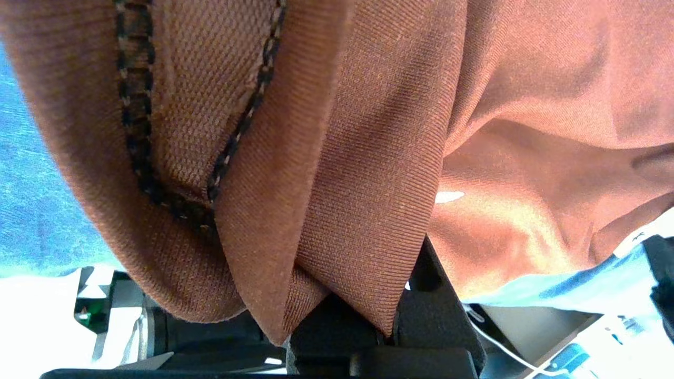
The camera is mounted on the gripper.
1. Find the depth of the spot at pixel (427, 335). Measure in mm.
That's 73 millimetres.
